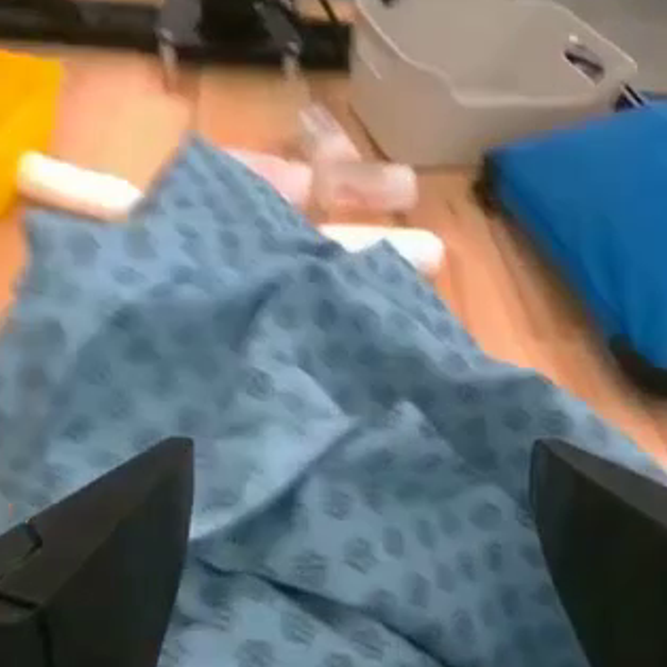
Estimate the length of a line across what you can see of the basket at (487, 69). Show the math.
True size ≈ 20.8 cm
Edges: (351, 79), (629, 79)
Size in the image = 629 - 351 = 278 px
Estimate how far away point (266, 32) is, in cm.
60.1
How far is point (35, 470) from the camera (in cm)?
21.6
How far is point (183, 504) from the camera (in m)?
0.098
